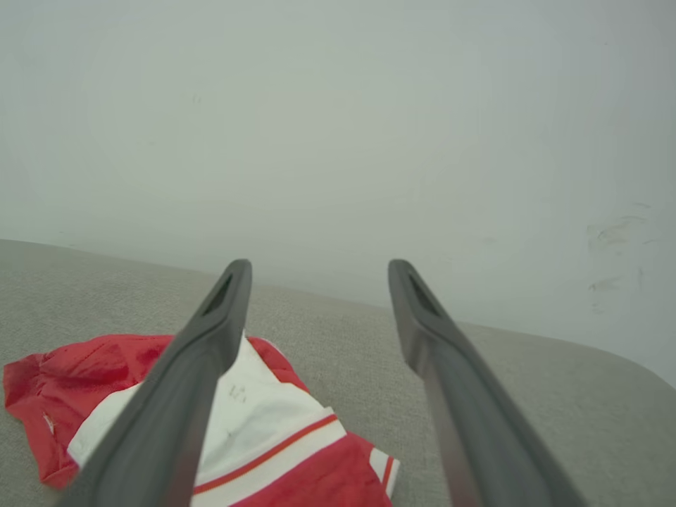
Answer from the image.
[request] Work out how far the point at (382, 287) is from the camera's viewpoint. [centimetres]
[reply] 65.5 cm
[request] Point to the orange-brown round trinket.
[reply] This image doesn't seem to have an orange-brown round trinket in it.
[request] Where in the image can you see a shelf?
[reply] I don't see any shelf in this image.
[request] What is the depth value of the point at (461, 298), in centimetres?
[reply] 64.4 cm
